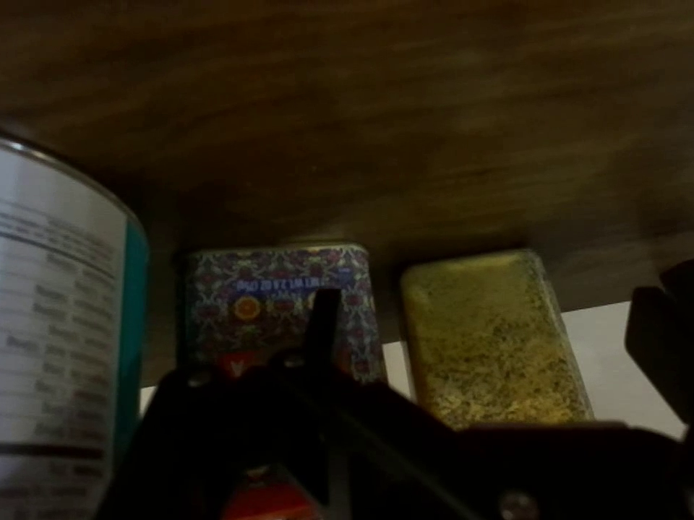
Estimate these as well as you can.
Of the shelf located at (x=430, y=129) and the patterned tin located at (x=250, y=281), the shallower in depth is the shelf.
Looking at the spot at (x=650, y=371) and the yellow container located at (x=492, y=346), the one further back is the yellow container located at (x=492, y=346).
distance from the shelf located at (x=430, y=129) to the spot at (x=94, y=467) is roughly 10.7 cm
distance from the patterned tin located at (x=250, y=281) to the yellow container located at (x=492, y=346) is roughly 8.5 cm
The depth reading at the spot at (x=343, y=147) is 13.8 cm.
